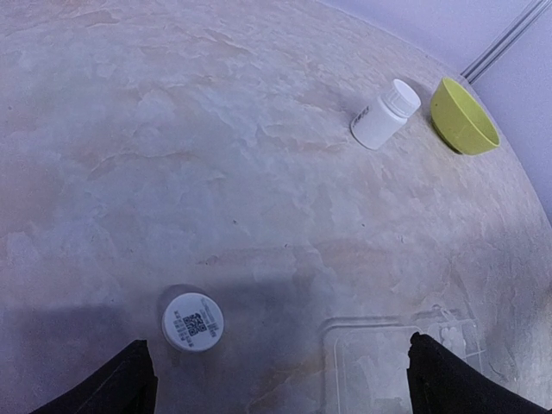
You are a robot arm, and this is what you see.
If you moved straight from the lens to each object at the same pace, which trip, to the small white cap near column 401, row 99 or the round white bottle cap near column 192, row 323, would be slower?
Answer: The small white cap
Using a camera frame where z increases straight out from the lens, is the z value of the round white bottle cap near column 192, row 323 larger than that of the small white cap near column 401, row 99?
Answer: No
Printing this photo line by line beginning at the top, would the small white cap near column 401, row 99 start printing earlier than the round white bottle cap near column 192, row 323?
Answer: Yes
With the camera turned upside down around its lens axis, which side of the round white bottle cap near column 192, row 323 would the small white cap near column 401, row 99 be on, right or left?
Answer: Left
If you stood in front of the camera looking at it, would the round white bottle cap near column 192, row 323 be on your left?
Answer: No
